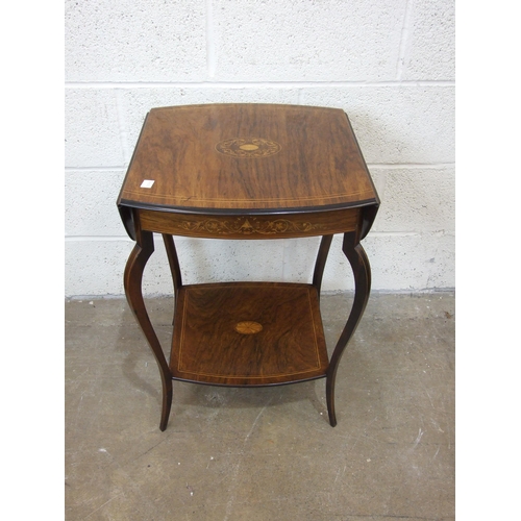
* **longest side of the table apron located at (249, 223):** 1.4 feet
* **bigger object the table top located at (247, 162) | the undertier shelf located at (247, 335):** the table top
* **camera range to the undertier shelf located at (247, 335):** 6.2 feet
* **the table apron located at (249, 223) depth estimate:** 4.9 feet
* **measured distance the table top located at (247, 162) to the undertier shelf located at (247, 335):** 1.6 feet
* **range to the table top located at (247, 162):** 5.2 feet
